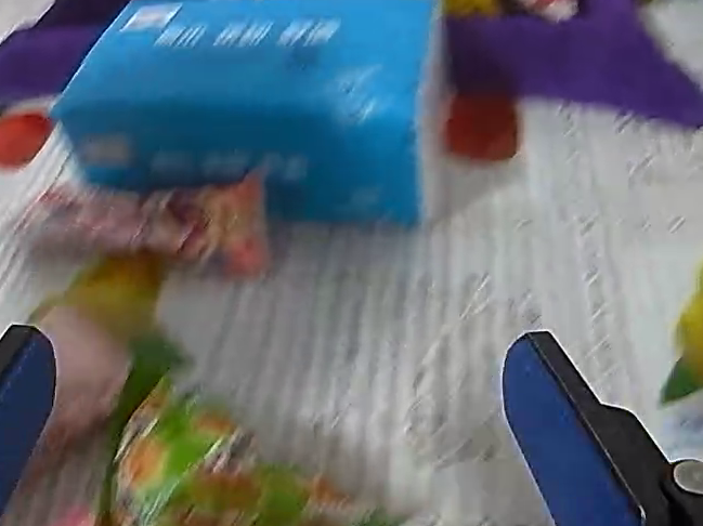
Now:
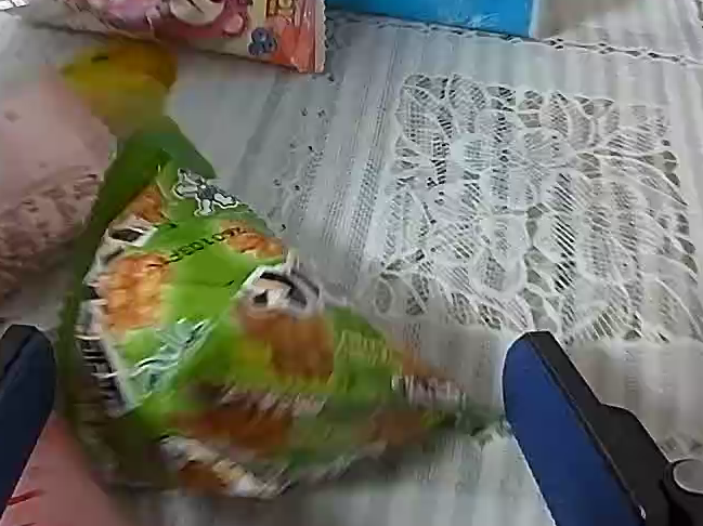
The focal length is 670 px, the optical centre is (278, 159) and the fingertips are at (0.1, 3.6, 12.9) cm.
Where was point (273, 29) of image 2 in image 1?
[229, 245]
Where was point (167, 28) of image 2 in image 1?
[150, 248]
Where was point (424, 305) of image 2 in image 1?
[338, 451]
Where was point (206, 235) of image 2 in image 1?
[190, 420]
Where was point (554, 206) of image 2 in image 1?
[436, 365]
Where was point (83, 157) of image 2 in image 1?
[98, 363]
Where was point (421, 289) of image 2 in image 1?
[336, 439]
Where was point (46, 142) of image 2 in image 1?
[67, 351]
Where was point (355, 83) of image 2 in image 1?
[291, 284]
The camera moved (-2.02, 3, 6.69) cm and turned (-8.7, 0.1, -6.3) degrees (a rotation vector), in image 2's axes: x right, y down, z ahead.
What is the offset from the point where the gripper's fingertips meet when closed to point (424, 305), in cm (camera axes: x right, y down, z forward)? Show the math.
Same point in image 1: (338, 451)
Lens distortion: large, but it mostly cancels out here
With the camera's turn undone = (338, 451) rotated by (8.7, -0.1, 6.3) degrees = (308, 341)
Shift in x = 308 - 424 = -116 px
Pixels from centre = 308 - 278 = 30 px
Depth = (focal length * move right - pixels from centre * move ahead) / shift = (670 * (-2.02) - 30 * 6.69) / (-116) = (-1353.4 - 200.7) / (-116) = -1554.1 / (-116) = 13.4 cm
Right of the camera = (x - centre x) * depth / focal length = (424 - 278) * 13.4 / 670 = 2.9 cm
Down from the camera = (y - centre y) * depth / focal length = (305 - 159) * 13.4 / 670 = 2.9 cm
Offset = (right, down, depth) - fingertips = (2.9, 2.9, 13.4) - (0.1, 3.6, 12.9) = (2.8, -0.7, 0.5) cm
Between the fingers? maybe
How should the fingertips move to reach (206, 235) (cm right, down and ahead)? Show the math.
Same point in image 1: (190, 420)
Lens distortion: too large to triangulate
Estimated depth ~ 11.1 cm
Right of the camera = (x - centre x) * depth / focal length = (206 - 278) * 11.1 / 670 = -1.2 cm
Down from the camera = (y - centre y) * depth / focal length = (235 - 159) * 11.1 / 670 = 1.3 cm
Offset = (right, down, depth) - fingertips = (-1.2, 1.3, 11.1) - (0.1, 3.6, 12.9) = (-1.3, -2.3, -1.8) cm
Between the fingers? no
